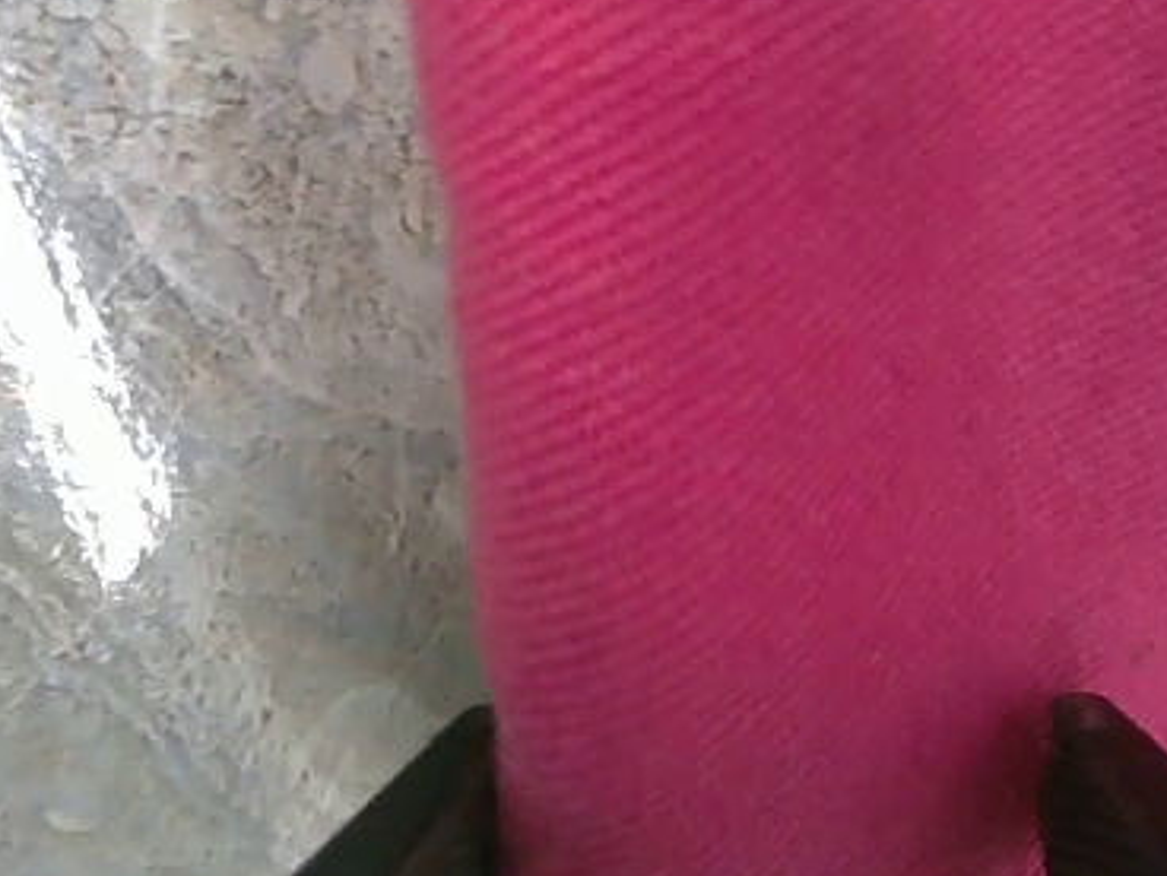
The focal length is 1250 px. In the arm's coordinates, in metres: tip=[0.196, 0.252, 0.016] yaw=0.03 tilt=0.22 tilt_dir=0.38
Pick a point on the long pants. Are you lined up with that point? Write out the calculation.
Long pants: at (1067, 182)
Where the gripper would land: (786, 768)
Error right in the image ≈ 0.021 m
Error up in the image ≈ 0.043 m
Image right, in the arm's axes = (cos(yaw), sin(yaw)) = (cos(0.03), sin(0.03)) = (1.000, 0.030)
Image up, in the arm's axes = (-sin(yaw), cos(yaw)) = (-0.030, 1.000)
Move = error right × image right + error up × image up = 0.021 × (1.000, 0.030) + 0.043 × (-0.030, 1.000) = (0.020, 0.044) m
Target = tip + move = (0.196, 0.252) + (0.020, 0.044) = (0.216, 0.296) m
Length of the move = √(0.020² + 0.044²) = 0.048 m
Lined up (within 0.02 m)? 0.048 ≥ 0.02, so no
